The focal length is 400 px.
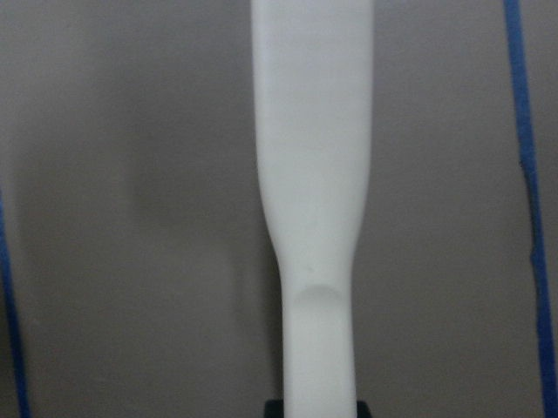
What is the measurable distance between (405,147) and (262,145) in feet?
0.555

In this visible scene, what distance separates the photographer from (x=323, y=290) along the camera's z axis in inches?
5.17

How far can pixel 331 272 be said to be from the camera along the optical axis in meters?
0.132

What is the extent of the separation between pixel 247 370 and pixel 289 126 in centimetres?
22.2

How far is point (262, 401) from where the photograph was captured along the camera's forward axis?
296 millimetres

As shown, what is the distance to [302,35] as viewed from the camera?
0.135 meters

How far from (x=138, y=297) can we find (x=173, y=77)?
166mm

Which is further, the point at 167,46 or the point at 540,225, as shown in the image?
the point at 167,46

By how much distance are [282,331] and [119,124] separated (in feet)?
0.635

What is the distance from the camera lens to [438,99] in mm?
273

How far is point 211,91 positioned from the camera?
0.291 metres

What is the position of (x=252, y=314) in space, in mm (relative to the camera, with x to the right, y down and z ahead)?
(-20, 79, 295)

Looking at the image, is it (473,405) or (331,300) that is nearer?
(331,300)

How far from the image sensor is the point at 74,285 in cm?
30.9

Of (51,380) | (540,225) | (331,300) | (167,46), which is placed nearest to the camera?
(331,300)

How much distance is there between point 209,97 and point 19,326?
0.766 feet

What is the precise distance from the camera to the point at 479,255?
0.275 m

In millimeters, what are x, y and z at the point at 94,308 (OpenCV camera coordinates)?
(-142, 77, 308)

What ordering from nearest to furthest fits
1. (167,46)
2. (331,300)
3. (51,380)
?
(331,300)
(167,46)
(51,380)

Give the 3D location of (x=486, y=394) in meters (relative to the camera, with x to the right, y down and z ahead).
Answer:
(0.143, 0.129, 0.278)

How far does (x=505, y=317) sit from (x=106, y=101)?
32.2cm

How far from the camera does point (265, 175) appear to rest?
13.7cm

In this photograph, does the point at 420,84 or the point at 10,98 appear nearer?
the point at 420,84
